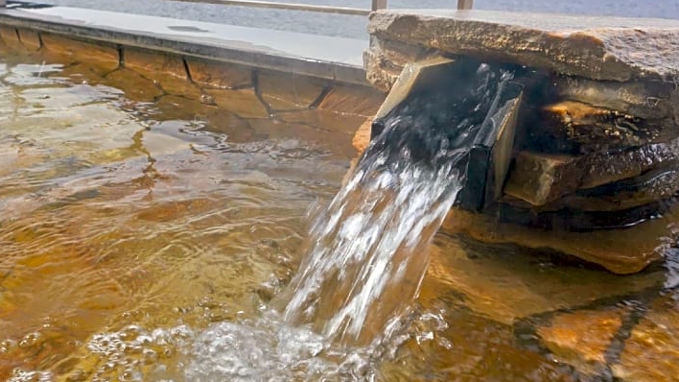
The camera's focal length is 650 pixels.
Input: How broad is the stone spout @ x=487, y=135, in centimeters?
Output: ~30.5 cm
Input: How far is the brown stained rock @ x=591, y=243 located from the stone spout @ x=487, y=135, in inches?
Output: ~13.9 in
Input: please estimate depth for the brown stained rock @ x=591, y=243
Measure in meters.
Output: ~1.395 m
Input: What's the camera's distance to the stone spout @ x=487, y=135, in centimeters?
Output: ~129.5 cm
